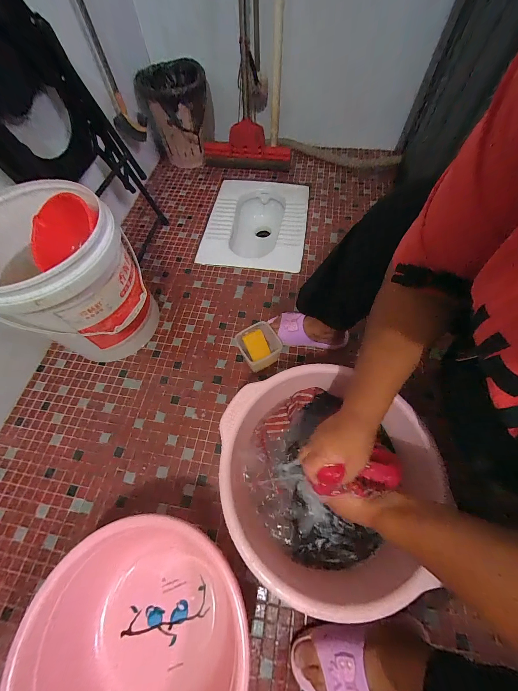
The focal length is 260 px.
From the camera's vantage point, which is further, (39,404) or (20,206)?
(39,404)

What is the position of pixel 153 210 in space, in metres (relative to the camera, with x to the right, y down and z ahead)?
(-0.402, -0.513, 0.981)

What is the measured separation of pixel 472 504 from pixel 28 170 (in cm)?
118.9

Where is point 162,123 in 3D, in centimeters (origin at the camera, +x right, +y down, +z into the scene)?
(-35.3, -81.0, 93.7)

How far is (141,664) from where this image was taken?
1.537 ft

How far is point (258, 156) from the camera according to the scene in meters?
1.064

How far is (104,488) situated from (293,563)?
1.491 feet

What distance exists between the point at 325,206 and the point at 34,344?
1089 mm

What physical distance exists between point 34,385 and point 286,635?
843 millimetres

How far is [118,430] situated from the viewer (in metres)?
0.666

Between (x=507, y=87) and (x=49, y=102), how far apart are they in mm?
937

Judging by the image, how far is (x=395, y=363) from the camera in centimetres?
33.2

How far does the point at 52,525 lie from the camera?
1.889 ft

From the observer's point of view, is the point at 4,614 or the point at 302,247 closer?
the point at 4,614

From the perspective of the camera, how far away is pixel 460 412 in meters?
0.617

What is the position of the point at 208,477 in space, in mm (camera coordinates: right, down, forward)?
(-120, 316, 615)

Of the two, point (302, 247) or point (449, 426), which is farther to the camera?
point (302, 247)

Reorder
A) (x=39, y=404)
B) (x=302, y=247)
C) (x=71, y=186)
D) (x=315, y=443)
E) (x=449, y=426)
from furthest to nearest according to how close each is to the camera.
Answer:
(x=302, y=247) > (x=39, y=404) > (x=449, y=426) > (x=71, y=186) > (x=315, y=443)

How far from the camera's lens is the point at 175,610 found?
507mm

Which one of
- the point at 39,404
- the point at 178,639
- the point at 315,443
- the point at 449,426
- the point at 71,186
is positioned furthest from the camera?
the point at 39,404

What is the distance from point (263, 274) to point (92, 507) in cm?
78.7

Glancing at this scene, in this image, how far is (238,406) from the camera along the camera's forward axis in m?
0.482

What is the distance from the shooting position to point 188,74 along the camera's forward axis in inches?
33.58
